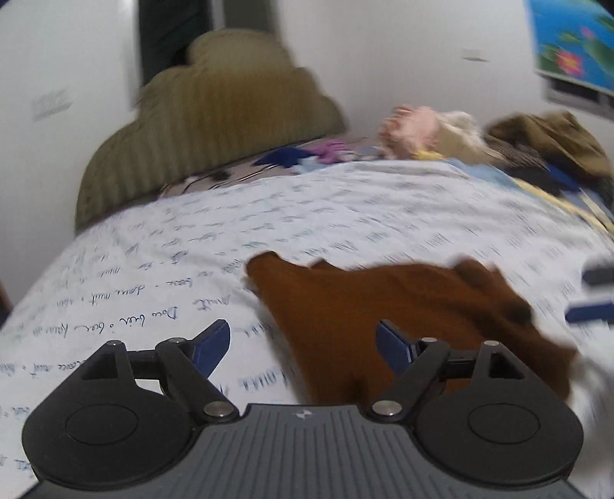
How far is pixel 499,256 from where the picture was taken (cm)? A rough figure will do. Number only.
34

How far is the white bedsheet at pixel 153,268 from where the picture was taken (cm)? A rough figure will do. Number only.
40

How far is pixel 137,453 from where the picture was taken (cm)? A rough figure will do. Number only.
4

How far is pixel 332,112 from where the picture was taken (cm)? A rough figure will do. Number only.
209

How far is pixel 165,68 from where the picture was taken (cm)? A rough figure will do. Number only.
106

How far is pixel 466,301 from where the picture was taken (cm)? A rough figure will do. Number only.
23

